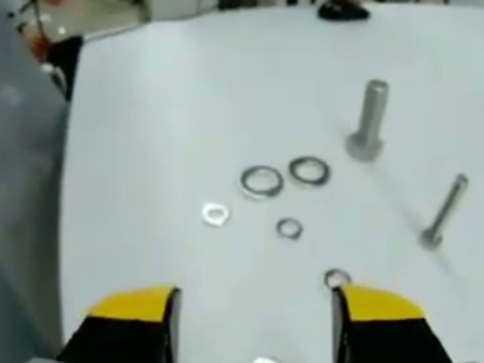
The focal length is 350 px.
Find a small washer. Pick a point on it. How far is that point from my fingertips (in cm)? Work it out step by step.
Where the fingertips would meet: pixel (252, 294), depth: about 12.5 cm
Small washer: pixel (309, 171), depth: about 27.7 cm
Ahead = object depth - fingertip depth = 27.7 - 12.5 = 15.2 cm
Right of the fingertips: about 5.0 cm
Down from the fingertips: about -3.1 cm
Total distance = sqrt(ahead^2 + right^2 + down^2) = sqrt(15.2^2 + 5.0^2 + (-3.1)^2) = 16.3 cm
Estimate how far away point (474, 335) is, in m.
0.150
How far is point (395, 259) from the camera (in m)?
0.204
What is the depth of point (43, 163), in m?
0.296
